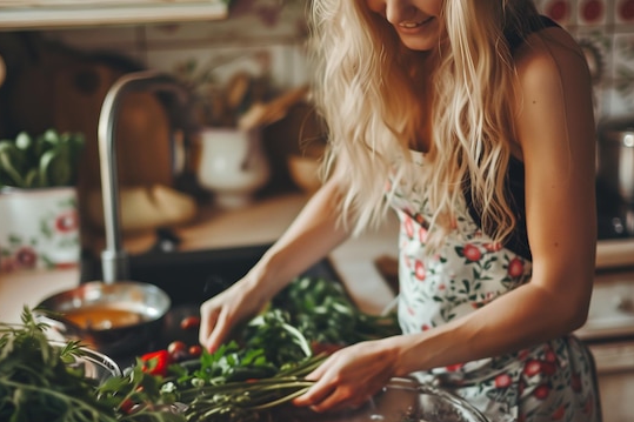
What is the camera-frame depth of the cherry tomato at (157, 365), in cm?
114.1
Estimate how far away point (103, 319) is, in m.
1.524
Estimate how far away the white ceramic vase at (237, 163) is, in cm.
217.6
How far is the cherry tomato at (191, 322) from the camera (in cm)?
143.8
